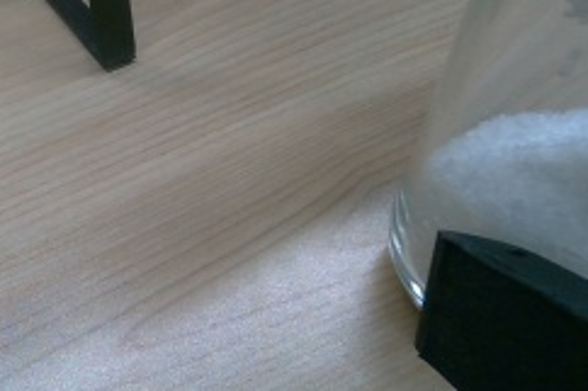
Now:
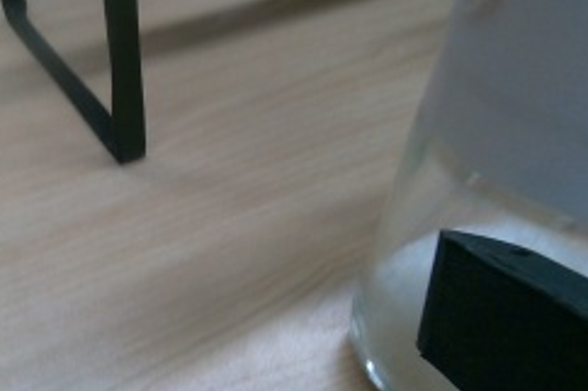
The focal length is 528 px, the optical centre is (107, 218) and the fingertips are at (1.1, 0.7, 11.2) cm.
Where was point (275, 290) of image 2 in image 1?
[293, 203]
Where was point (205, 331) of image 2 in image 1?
[207, 256]
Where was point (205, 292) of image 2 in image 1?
[207, 210]
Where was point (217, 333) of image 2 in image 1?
[222, 258]
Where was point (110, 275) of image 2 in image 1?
[94, 196]
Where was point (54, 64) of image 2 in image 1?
out of view
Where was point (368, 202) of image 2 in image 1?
[406, 95]
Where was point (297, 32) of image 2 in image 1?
out of view
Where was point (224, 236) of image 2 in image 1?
[230, 144]
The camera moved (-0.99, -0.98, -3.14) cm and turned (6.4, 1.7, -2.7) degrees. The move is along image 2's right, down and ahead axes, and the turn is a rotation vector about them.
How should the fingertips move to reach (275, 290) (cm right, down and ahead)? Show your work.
Same point in image 1: (293, 203)
Lens distortion: small
Corrected for the turn = (293, 203) rotated by (-6.4, -1.7, 2.7) degrees = (275, 270)
Disparity in y = 270 - 290 = -20 px
Pixels from centre = 270 - 218 = 52 px
Depth = (focal length * move down - pixels from centre * move ahead) / disparity = (528 * (-0.98) - 52 * (-3.14)) / (-20) = (-517.44 - (-163.28)) / (-20) = -354.16 / (-20) = 17.7 cm
Right of the camera = (x - centre x) * depth / focal length = (275 - 107) * 17.7 / 528 = 5.6 cm
Down from the camera = (y - centre y) * depth / focal length = (290 - 218) * 17.7 / 528 = 2.4 cm
From the fingertips = (right, down, depth) - fingertips = (5.6, 2.4, 17.7) - (1.1, 0.7, 11.2) = (4.5, 1.7, 6.5) cm
Would closing now pinch that exact spot? no
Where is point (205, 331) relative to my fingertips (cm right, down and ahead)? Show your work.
Same point in image 1: (207, 256)
Lens distortion: small
Corrected for the turn = (207, 256) rotated by (-6.4, -1.7, 2.7) degrees = (189, 320)
Disparity in x = 189 - 205 = -16 px
Pixels from centre = 189 - 107 = 82 px
Depth = (focal length * move right - pixels from centre * move ahead) / disparity = (528 * (-0.99) - 82 * (-3.14)) / (-16) = (-522.72 - (-257.48)) / (-16) = -265.24 / (-16) = 16.6 cm
Right of the camera = (x - centre x) * depth / focal length = (205 - 107) * 16.6 / 528 = 3.1 cm
Down from the camera = (y - centre y) * depth / focal length = (331 - 218) * 16.6 / 528 = 3.6 cm
From the fingertips = (right, down, depth) - fingertips = (3.1, 3.6, 16.6) - (1.1, 0.7, 11.2) = (2.0, 2.9, 5.4) cm
Would closing now pinch that exact spot? no
